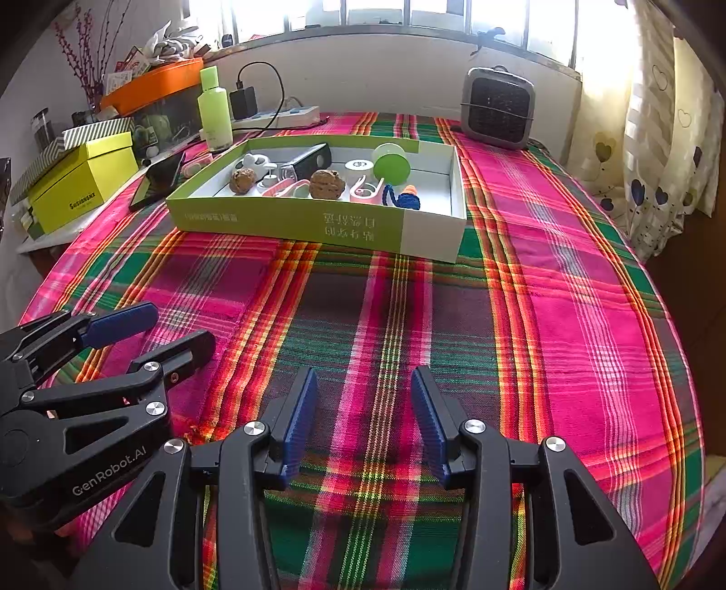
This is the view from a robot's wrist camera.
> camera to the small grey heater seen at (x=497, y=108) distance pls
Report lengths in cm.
31.4 centimeters
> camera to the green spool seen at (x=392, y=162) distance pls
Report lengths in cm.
22.6 centimeters
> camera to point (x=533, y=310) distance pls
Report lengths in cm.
15.1 centimeters
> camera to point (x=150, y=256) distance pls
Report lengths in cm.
19.6 centimeters
